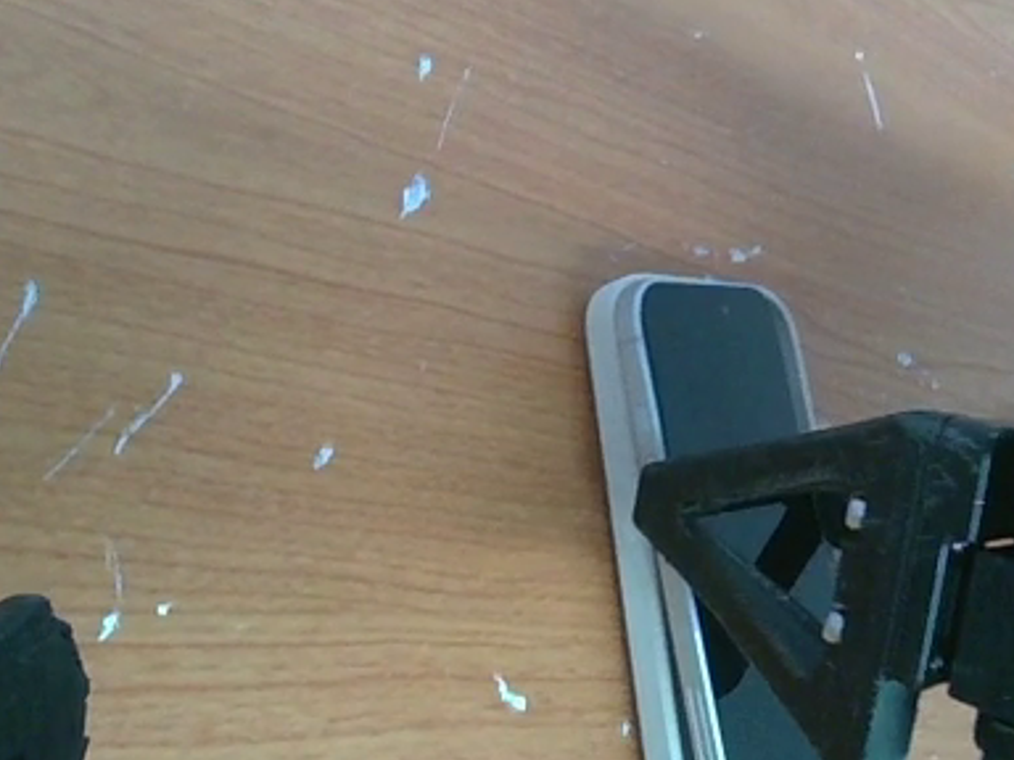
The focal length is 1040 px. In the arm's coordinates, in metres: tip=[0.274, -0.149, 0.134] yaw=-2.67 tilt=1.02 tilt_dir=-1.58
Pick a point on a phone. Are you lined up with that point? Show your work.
Phone: at (695, 357)
Spot straight below the gripper: (146, 702)
Gap right in the picture ≈ 0.115 m
Gap up in the picture ≈ 0.084 m
Picture right, in the arm's axes = (cos(yaw), sin(yaw)) = (cos(-2.67), sin(-2.67)) = (-0.891, -0.454)
Picture up, in the arm's axes = (-sin(yaw), cos(yaw)) = (0.454, -0.891)
Move = gap right × picture right + gap up × picture up = 0.115 × (-0.891, -0.454) + 0.084 × (0.454, -0.891) = (-0.064, -0.127) m
New position = tip + move = (0.274, -0.149) + (-0.064, -0.127) = (0.210, -0.276) m
Distance to move = √((-0.064)² + (-0.127)²) = 0.142 m
Lined up (within 0.02 m)? 0.142 ≥ 0.02, so no
